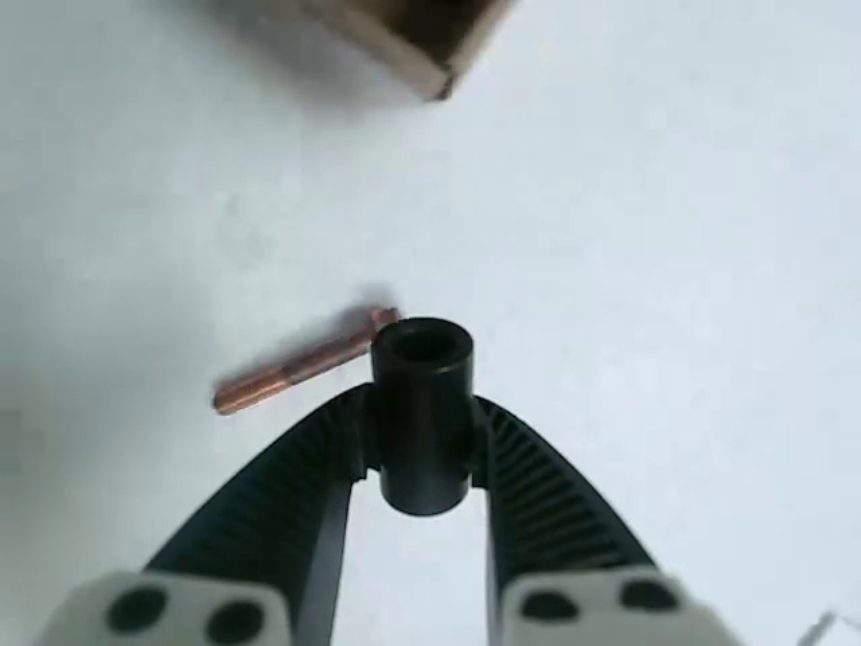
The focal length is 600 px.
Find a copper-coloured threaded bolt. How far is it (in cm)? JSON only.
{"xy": [237, 396], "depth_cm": 21.5}
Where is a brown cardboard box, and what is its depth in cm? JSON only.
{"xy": [428, 41], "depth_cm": 18.9}
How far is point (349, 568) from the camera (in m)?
0.242
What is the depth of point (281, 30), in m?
0.187
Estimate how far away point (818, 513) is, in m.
0.246
